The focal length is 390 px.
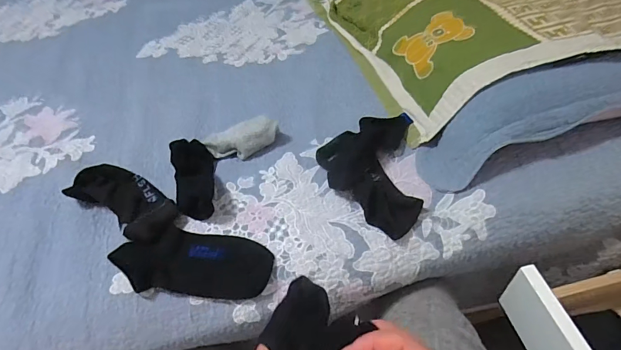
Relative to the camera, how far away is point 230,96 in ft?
2.282

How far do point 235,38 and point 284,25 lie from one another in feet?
0.362

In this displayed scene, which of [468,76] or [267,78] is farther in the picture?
[267,78]

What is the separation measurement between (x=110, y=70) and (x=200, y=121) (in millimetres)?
299

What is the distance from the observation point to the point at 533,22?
1.808 ft

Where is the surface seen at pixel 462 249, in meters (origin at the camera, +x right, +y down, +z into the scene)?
(0.193, 0.094, 0.490)

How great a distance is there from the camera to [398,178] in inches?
21.36

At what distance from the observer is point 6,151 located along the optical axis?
66.6 centimetres

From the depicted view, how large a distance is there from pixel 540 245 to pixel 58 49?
1.044m

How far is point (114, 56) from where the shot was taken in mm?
839

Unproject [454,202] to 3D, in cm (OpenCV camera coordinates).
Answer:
(18.9, 3.7, 51.0)

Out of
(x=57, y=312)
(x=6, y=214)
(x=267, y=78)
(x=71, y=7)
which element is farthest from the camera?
(x=71, y=7)

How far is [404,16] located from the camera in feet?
2.218

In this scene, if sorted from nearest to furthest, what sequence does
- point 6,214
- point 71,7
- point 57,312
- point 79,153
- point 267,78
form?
point 57,312
point 6,214
point 79,153
point 267,78
point 71,7

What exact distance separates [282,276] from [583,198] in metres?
0.393

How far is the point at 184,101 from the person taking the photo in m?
0.689

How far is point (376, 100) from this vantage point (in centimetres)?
63.8

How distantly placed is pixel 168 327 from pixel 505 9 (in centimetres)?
64.5

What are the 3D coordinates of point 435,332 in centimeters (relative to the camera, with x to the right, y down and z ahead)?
(15.0, 18.9, 46.4)

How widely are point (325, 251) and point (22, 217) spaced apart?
1.464 feet

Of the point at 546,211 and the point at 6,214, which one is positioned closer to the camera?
the point at 546,211

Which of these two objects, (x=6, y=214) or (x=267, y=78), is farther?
(x=267, y=78)

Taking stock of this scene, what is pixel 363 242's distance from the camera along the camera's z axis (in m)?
0.487
